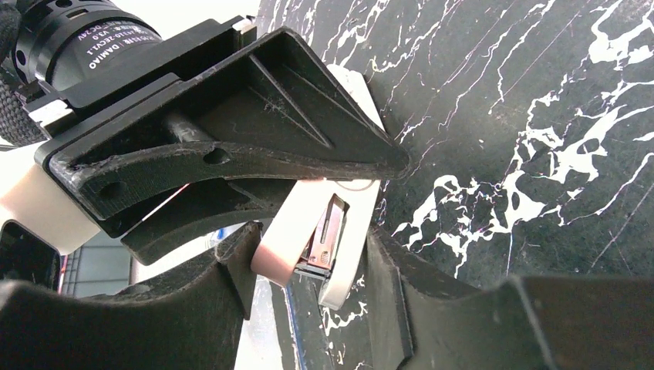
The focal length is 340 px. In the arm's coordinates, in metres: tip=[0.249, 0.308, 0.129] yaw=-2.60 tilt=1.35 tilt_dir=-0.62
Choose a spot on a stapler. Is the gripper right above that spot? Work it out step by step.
Stapler: pixel (340, 232)
Spot straight below the gripper: (472, 237)
Error right in the image ≈ 0.021 m, ignoring height (the point only appears left of the landing spot because of the viewpoint)
Error up in the image ≈ -0.004 m
Image right, in the arm's axes = (cos(yaw), sin(yaw)) = (cos(-2.60), sin(-2.60)) = (-0.857, -0.516)
Image up, in the arm's axes = (-sin(yaw), cos(yaw)) = (0.516, -0.857)
Move = error right × image right + error up × image up = 0.021 × (-0.857, -0.516) + (-0.004) × (0.516, -0.857) = (-0.020, -0.007) m
New position = tip + move = (0.249, 0.308) + (-0.020, -0.007) = (0.229, 0.301) m
Distance to move = √((-0.020)² + (-0.007)²) = 0.021 m
Lined up (within 0.02 m)? 0.021 ≥ 0.02, so no
